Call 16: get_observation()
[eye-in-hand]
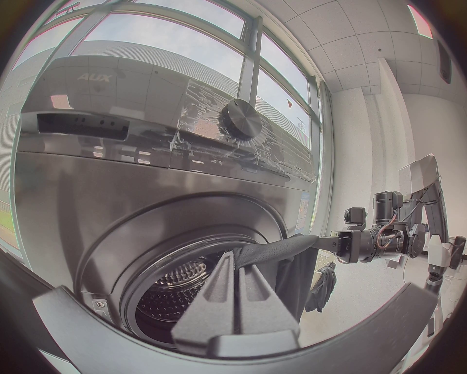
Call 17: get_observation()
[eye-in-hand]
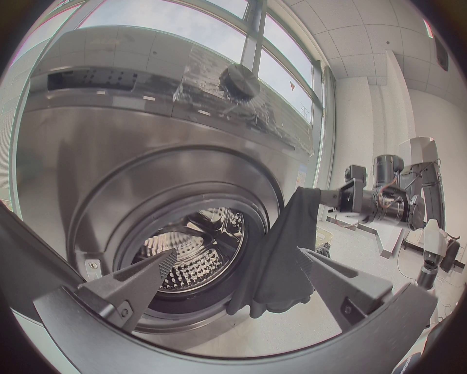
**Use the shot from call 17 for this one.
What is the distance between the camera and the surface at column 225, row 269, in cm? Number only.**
34.9

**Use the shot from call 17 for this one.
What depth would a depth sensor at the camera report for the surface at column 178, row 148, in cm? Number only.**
13.5

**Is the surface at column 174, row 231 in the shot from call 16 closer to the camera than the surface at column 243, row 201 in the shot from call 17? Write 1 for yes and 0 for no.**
1

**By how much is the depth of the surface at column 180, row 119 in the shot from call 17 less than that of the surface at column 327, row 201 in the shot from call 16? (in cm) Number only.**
157.8

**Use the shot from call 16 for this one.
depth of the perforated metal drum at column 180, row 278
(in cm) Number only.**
40.9

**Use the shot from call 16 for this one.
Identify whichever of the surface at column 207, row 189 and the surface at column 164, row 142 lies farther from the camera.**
surface at column 207, row 189

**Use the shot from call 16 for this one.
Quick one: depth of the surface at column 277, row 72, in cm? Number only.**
103.2

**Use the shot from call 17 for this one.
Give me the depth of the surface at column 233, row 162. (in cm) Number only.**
18.9

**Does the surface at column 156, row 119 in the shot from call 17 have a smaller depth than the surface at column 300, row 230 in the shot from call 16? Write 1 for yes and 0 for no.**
1

